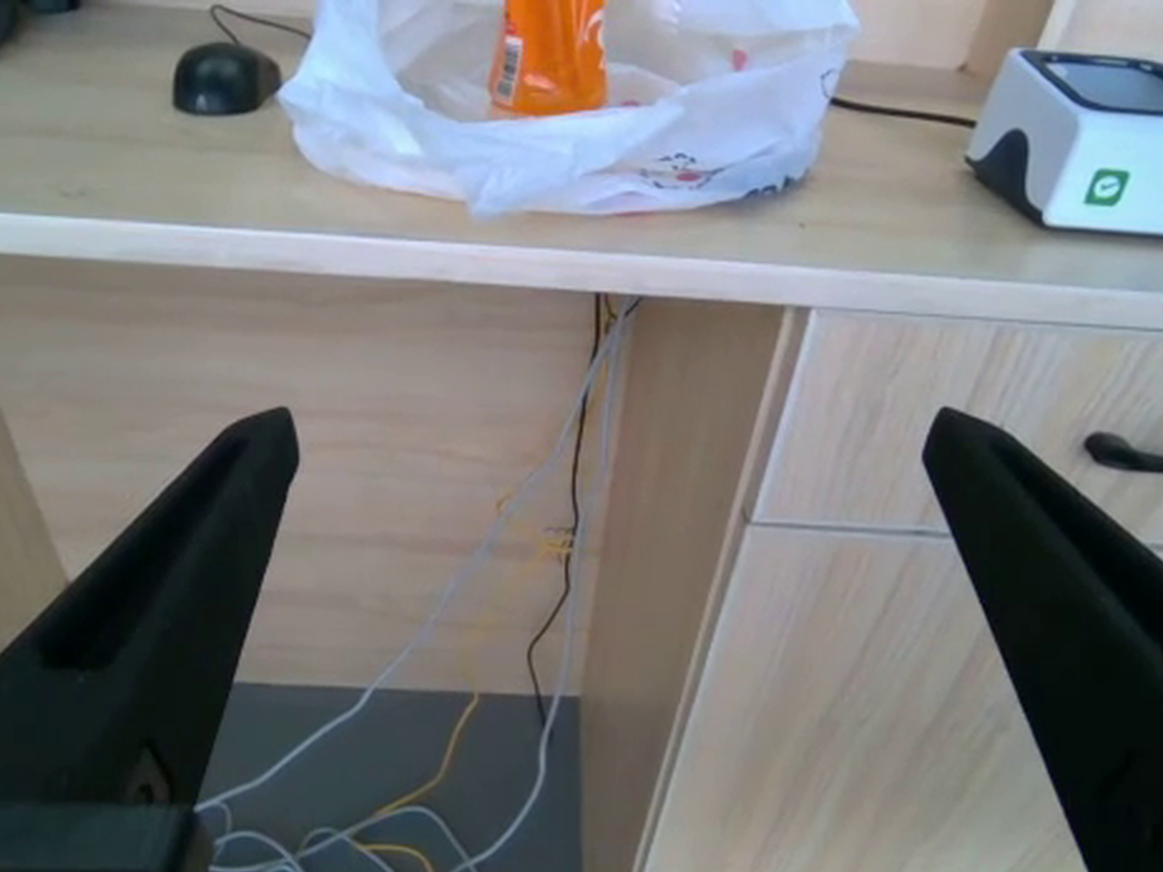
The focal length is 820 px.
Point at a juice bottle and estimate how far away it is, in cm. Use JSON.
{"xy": [548, 74], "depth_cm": 45.8}
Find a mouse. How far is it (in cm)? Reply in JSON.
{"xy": [224, 76], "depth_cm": 49.1}
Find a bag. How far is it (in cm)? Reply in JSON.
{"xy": [699, 139], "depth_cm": 38.5}
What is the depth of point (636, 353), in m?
0.83
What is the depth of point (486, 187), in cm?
32.7
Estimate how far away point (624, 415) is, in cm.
89.9
